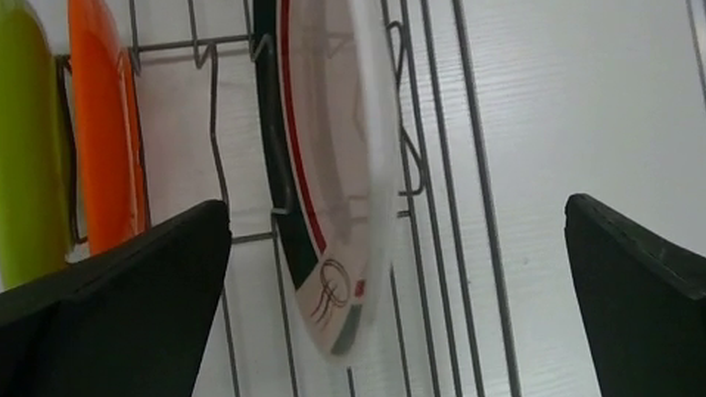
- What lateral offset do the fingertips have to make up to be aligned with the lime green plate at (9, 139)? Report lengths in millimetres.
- left by 129mm
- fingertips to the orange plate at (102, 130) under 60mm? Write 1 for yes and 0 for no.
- 0
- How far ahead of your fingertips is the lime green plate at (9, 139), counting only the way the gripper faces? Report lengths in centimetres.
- 4.0cm
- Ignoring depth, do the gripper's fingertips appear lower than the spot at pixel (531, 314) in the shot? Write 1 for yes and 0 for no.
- 0
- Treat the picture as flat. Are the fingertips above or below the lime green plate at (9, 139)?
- below
